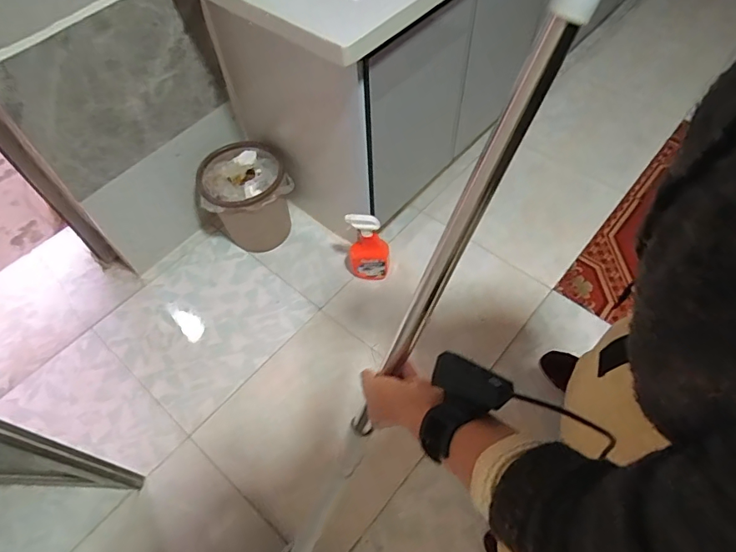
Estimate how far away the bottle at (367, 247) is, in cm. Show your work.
Edges: (366, 214), (368, 280)
True size ≈ 19.3 cm
Size in pixels = √((368 - 366)² + (280 - 214)²) = 66 px
Focal length ≈ 470 px
Distance from the camera = focal length · true size / size in pixels = 470 · 19.3 / 66 = 137.4 cm
